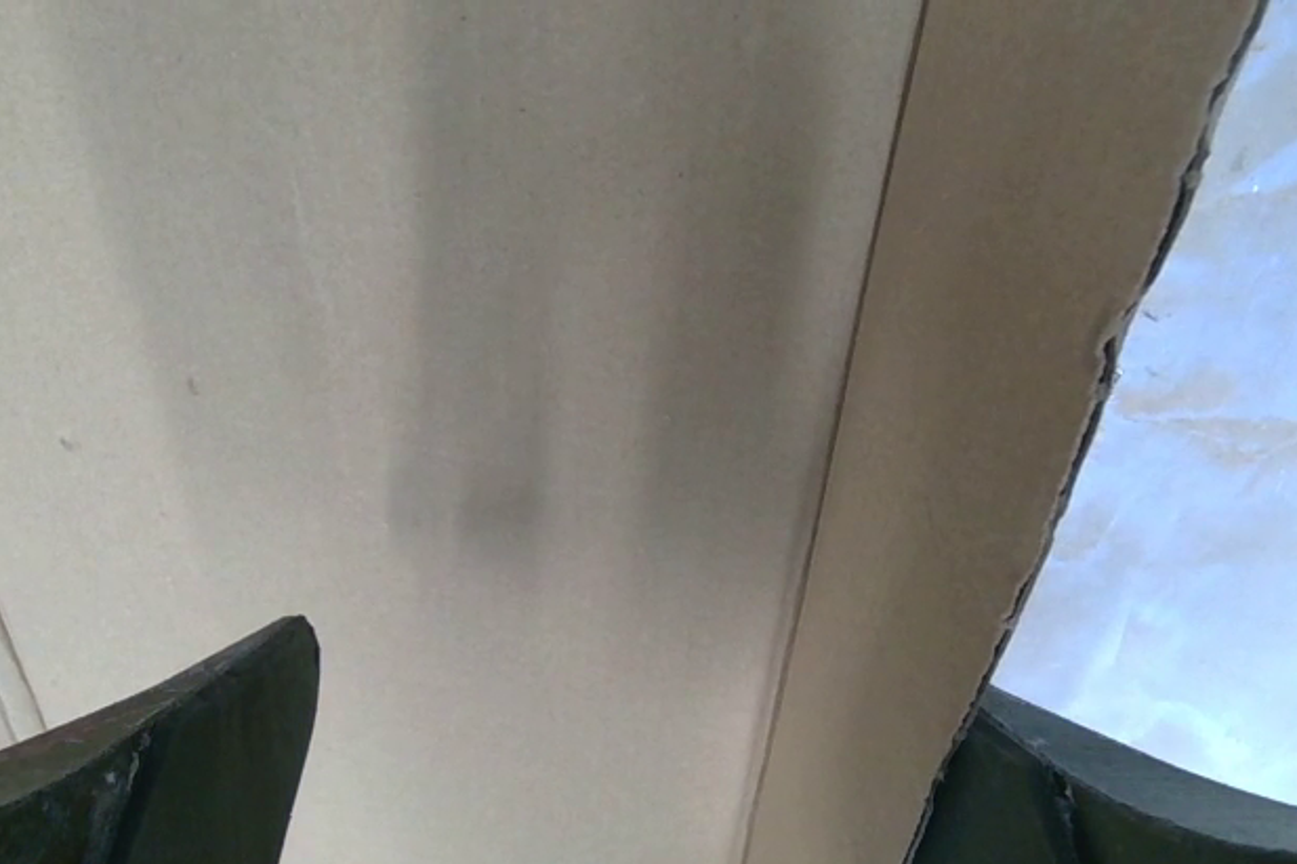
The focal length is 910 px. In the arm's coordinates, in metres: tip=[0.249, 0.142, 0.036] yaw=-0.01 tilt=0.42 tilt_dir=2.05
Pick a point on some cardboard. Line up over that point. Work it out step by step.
Cardboard: at (368, 282)
Going straight down, the gripper lands at: (607, 559)
Offset right in the image: about -0.040 m
Offset up in the image: about 0.051 m
Image right, in the arm's axes = (cos(yaw), sin(yaw)) = (cos(-0.01), sin(-0.01)) = (1.000, -0.010)
Image up, in the arm's axes = (-sin(yaw), cos(yaw)) = (0.010, 1.000)
Move = offset right * image right + offset up * image up = -0.040 * (1.000, -0.010) + 0.051 * (0.010, 1.000) = (-0.039, 0.051) m
New position = tip + move = (0.249, 0.142) + (-0.039, 0.051) = (0.210, 0.193) m
Distance to move = sqrt((-0.039)^2 + 0.051^2) = 0.064 m
Lined up to begin with (within 0.02 m)? 0.064 >= 0.02, so no
